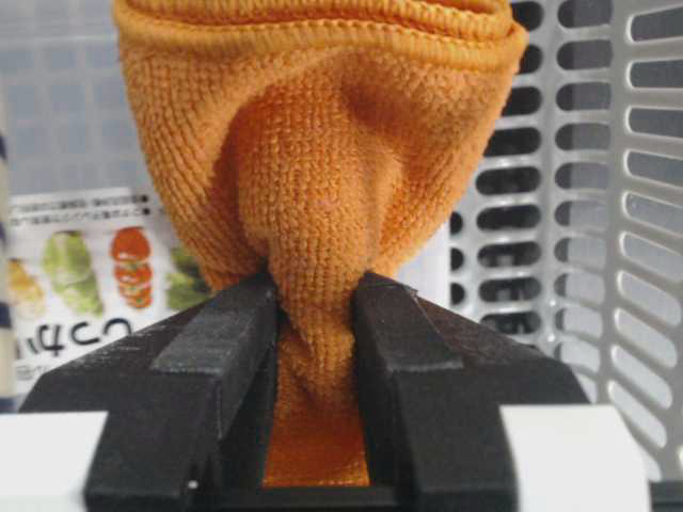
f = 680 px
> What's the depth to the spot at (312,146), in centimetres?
13.5 centimetres.
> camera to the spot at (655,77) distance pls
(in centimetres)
I'd say 22.2 centimetres.
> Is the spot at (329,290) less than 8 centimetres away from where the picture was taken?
no
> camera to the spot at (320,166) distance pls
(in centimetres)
13.5 centimetres, roughly.
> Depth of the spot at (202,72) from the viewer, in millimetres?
I'd say 131 millimetres.
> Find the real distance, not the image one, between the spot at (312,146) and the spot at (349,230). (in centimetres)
I get 1.8 centimetres.
